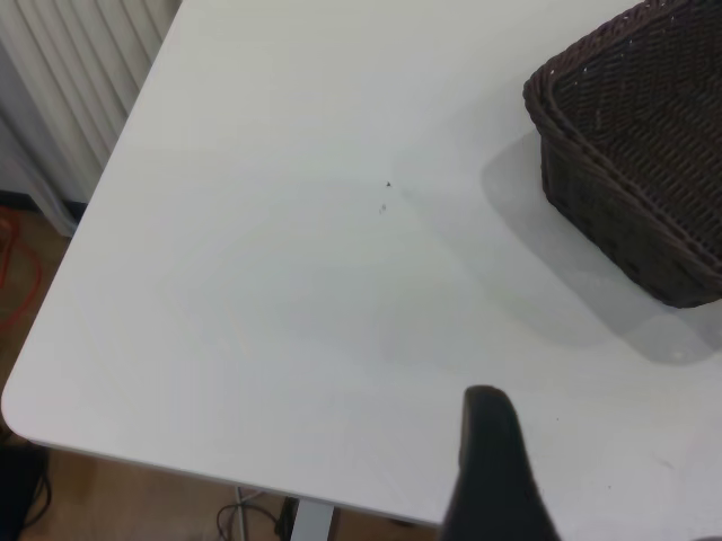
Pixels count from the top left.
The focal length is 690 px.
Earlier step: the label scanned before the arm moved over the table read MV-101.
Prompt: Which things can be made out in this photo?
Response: A white table, a dark brown woven basket, a blurry dark gripper part, cables, a brown floor and a ridged pale grey surface are in view.

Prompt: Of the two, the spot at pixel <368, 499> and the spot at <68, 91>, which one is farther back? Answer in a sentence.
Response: In terms of distance to the camera, between the spot at pixel <368, 499> and the spot at <68, 91> the larger belongs to the spot at <68, 91>.

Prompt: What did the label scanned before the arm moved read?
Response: MV-101

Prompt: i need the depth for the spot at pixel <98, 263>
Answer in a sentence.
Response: From where the picture was taken, the spot at pixel <98, 263> is about 19.3 inches away.

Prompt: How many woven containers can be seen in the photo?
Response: There is one woven container.

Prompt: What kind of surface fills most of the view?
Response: Most of the view is a plain white tabletop.

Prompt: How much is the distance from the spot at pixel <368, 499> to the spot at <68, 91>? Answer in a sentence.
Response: The 3D distance between the spot at pixel <368, 499> and the spot at <68, 91> comes to 30.2 inches.

